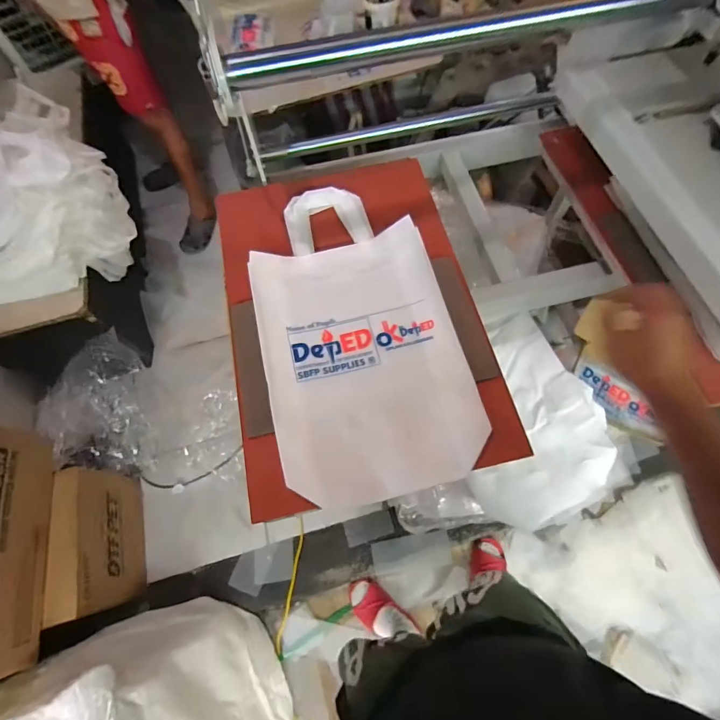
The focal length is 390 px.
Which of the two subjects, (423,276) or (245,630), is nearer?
(423,276)

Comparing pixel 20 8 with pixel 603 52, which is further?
pixel 20 8

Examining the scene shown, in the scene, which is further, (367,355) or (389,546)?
(389,546)

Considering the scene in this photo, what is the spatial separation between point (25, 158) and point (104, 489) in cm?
96.6

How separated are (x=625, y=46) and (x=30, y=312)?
159.2cm

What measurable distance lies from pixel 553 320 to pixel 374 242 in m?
1.04

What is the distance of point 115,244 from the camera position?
1269 mm

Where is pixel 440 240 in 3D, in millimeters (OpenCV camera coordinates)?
(144, -214, 695)

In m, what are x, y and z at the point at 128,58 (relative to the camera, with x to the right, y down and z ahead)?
(-0.793, -1.035, 1.331)

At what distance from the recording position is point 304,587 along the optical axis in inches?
49.22

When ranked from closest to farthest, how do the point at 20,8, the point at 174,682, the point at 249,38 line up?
the point at 174,682 < the point at 249,38 < the point at 20,8

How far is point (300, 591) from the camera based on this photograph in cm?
124.9

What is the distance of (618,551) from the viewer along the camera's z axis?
1335 millimetres

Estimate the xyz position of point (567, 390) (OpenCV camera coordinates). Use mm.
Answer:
(434, 64, 812)

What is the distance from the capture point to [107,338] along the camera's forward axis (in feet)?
4.20

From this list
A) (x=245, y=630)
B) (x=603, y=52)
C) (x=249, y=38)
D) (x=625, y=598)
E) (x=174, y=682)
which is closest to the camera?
(x=603, y=52)

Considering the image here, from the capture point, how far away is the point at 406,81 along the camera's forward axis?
74.56 inches

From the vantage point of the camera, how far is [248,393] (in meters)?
0.60

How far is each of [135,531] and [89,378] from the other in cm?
52.7

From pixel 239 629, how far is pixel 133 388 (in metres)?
0.85

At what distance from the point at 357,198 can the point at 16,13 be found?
2157mm

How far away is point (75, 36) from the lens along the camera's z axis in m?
1.31

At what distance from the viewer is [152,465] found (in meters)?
1.31
